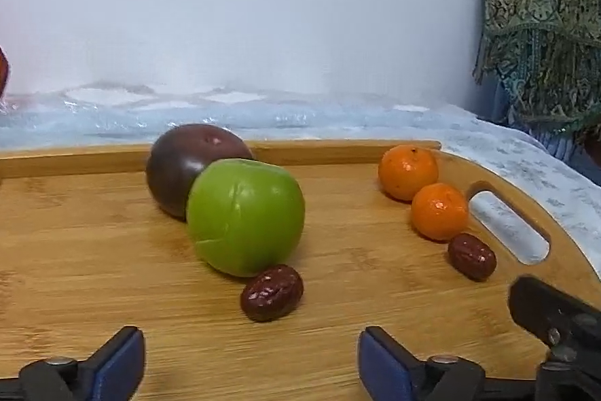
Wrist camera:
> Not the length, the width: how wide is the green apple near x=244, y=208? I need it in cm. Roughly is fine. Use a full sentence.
The green apple near x=244, y=208 has a width of 6 centimeters.
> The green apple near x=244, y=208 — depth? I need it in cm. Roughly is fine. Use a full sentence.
From where the picture was taken, the green apple near x=244, y=208 is about 23 centimeters away.
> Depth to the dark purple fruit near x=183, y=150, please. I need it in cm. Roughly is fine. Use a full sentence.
In camera coordinates, the dark purple fruit near x=183, y=150 has a depth of 28 centimeters.
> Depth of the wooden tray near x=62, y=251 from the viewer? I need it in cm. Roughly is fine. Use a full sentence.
In camera coordinates, the wooden tray near x=62, y=251 has a depth of 26 centimeters.
